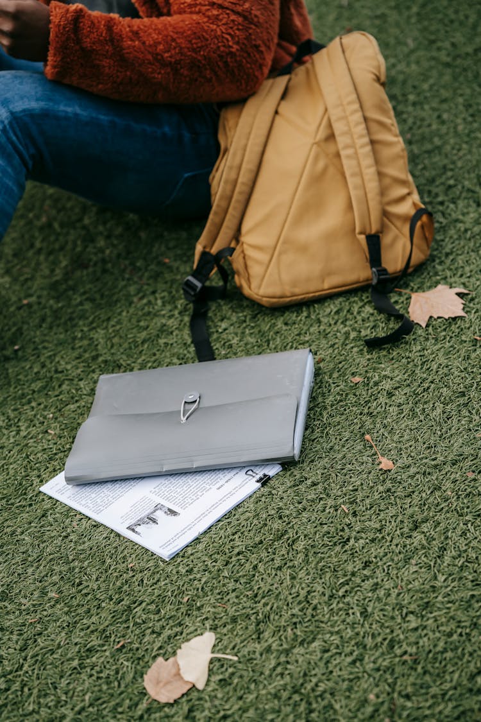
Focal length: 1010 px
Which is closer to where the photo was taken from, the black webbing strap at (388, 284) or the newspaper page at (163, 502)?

newspaper page

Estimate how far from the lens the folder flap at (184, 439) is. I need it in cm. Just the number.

133.4

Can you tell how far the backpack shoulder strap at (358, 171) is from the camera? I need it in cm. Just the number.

147.3

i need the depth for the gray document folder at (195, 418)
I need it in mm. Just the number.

1357

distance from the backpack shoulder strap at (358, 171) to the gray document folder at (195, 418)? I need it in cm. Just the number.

43.7

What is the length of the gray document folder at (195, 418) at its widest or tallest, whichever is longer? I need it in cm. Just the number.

32.4

